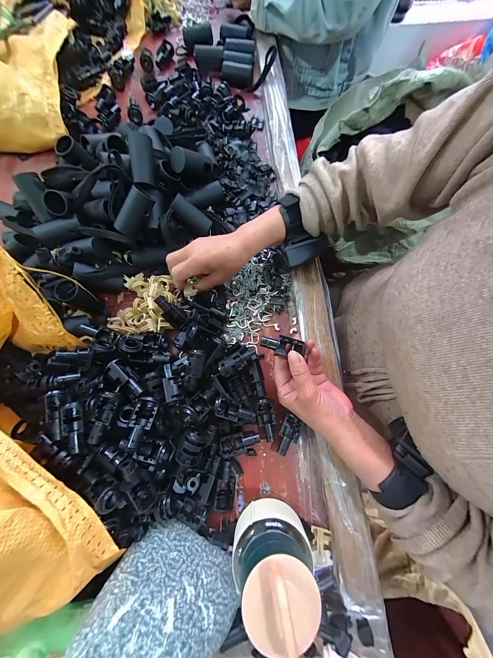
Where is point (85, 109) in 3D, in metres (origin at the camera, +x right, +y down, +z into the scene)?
(-0.338, -0.458, 0.479)

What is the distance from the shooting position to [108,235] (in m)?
0.320

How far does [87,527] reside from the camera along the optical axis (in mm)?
202

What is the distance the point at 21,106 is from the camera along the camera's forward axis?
395 mm

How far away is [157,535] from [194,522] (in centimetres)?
4.3

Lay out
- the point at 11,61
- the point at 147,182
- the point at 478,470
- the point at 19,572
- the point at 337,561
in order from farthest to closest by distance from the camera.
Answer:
the point at 11,61, the point at 147,182, the point at 337,561, the point at 19,572, the point at 478,470

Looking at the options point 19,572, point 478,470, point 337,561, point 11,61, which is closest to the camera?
point 478,470

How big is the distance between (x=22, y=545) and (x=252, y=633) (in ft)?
0.644

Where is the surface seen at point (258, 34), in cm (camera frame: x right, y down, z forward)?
(2.7, -64.5, 50.8)

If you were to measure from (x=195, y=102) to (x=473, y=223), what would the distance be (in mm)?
526

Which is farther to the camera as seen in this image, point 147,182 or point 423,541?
point 147,182

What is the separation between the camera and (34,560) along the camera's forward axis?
18.7 centimetres

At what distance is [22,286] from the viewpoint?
243 millimetres

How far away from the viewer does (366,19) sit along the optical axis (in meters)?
0.431

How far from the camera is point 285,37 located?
1.633 ft

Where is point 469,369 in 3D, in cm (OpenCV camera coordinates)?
(16.2, 3.0, 16.3)

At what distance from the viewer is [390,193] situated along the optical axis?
253 mm

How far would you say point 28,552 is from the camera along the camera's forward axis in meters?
0.183

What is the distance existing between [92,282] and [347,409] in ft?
1.239

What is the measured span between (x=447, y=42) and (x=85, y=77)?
1.909 m

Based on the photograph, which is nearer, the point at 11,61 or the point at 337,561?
the point at 337,561

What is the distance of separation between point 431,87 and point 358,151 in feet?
1.286

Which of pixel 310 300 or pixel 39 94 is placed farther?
pixel 39 94
